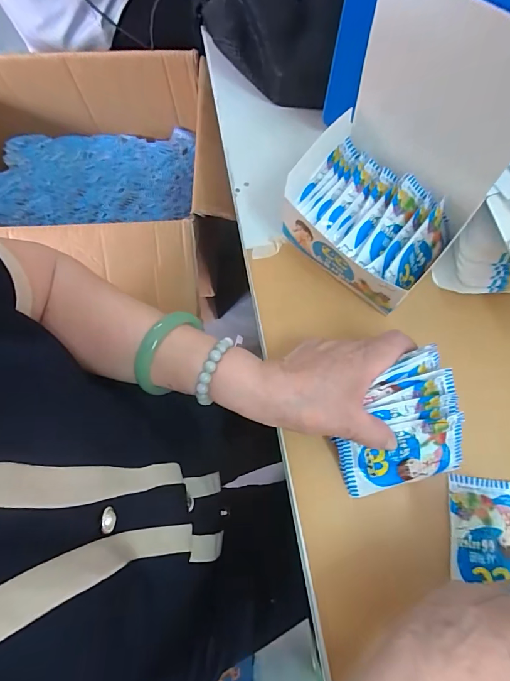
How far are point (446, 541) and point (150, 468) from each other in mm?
257

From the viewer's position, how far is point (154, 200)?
0.745 metres

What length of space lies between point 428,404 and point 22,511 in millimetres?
290

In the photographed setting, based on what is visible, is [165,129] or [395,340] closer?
[395,340]

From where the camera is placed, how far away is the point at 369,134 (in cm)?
35.0

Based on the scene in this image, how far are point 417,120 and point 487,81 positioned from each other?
2.56 inches

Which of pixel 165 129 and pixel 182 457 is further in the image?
pixel 165 129

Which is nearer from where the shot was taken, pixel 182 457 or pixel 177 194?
pixel 182 457

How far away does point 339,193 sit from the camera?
366 mm

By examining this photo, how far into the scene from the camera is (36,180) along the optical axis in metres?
0.767

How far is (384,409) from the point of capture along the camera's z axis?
11.96 inches

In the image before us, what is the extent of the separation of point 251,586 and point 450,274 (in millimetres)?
411

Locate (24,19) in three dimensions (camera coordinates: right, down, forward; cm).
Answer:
(-43.4, -60.4, 71.5)

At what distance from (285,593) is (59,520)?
332 millimetres

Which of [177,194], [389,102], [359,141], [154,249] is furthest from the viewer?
[177,194]

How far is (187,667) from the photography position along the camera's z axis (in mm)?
378

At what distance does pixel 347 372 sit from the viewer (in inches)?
10.87

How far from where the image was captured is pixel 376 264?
12.82 inches

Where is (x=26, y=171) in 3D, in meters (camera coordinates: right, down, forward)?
(-0.469, -0.348, 0.776)

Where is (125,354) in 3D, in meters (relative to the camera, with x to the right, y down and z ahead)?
(-0.105, 0.012, 0.304)

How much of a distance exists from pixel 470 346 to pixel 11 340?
403 millimetres

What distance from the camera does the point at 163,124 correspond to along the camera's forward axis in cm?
76.1

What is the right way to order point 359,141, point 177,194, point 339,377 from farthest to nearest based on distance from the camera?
point 177,194 > point 359,141 > point 339,377
